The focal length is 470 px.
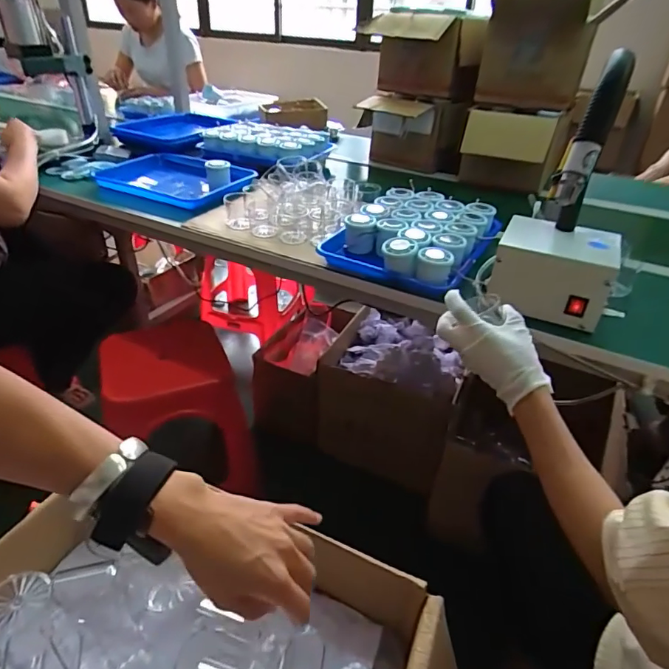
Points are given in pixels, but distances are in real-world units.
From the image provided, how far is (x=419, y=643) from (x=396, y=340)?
1.149 m

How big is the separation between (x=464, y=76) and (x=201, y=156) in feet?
2.343

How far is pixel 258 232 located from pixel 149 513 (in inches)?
28.42

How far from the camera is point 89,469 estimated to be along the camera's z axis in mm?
304

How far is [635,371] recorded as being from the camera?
65.4cm

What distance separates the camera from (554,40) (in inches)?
39.51

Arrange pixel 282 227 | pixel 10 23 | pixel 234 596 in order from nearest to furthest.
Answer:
pixel 234 596 < pixel 282 227 < pixel 10 23

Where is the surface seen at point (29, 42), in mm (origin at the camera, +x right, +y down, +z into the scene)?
(-693, -663, 1077)

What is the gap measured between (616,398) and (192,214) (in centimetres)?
98.6

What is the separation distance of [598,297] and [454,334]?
0.818 feet

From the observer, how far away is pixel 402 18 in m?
1.087

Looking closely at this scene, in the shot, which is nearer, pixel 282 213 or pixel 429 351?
pixel 282 213

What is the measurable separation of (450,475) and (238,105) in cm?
140.8

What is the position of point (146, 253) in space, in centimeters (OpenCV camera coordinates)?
(-76.8, -33.1, 194.0)

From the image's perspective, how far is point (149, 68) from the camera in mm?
1953

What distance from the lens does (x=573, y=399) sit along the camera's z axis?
3.532 ft

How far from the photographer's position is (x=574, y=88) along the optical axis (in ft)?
3.747

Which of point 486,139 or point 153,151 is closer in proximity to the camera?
point 486,139

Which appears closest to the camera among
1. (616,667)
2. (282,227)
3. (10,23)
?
(616,667)

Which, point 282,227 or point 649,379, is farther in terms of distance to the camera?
point 282,227

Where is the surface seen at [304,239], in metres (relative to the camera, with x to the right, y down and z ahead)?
(-0.058, -0.184, 0.921)

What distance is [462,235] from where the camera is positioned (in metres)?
0.800

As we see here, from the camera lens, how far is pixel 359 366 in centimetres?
128.3
